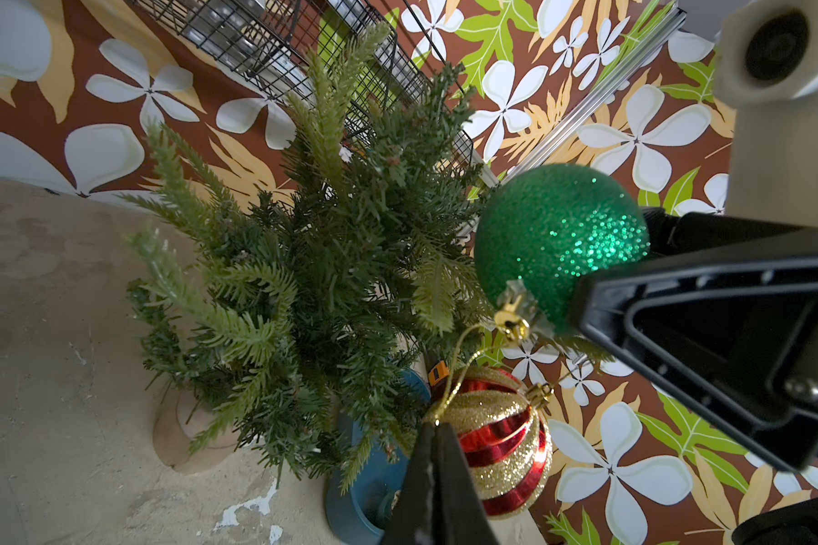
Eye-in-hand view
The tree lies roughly 10.6 cm from the fingertips.
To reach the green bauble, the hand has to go right.
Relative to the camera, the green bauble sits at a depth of 8.8 cm.
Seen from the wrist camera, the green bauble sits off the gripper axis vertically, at 5.9 cm up.
